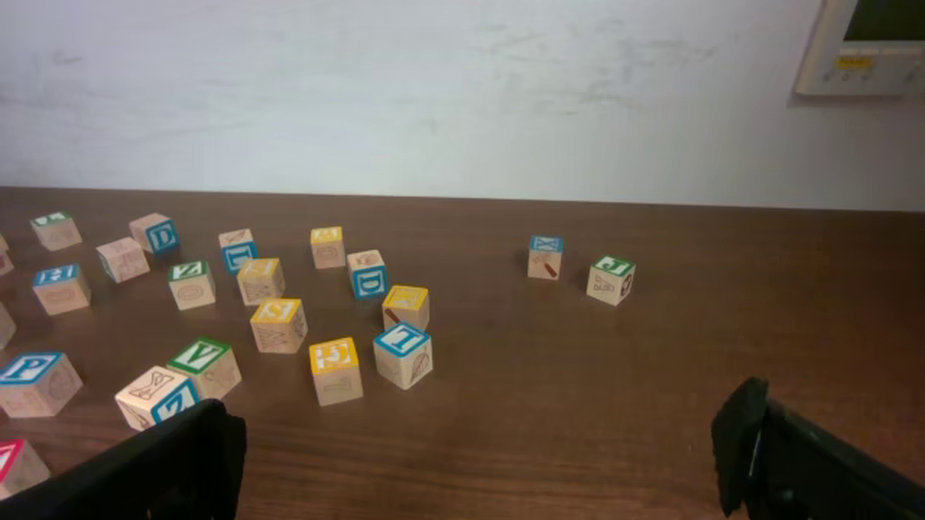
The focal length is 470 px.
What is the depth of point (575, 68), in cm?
55.3
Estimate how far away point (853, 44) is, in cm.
49.8
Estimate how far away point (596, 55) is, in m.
0.544
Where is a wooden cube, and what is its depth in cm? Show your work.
Position in the image: (39, 380)
Edge pixels: (41, 353), (41, 416)
Size in the image = 416 - 353 = 63 px
True size: about 4.2 cm
Distance = focal length * true size / size in the image = 470 * 4.2 / 63 = 31.3 cm
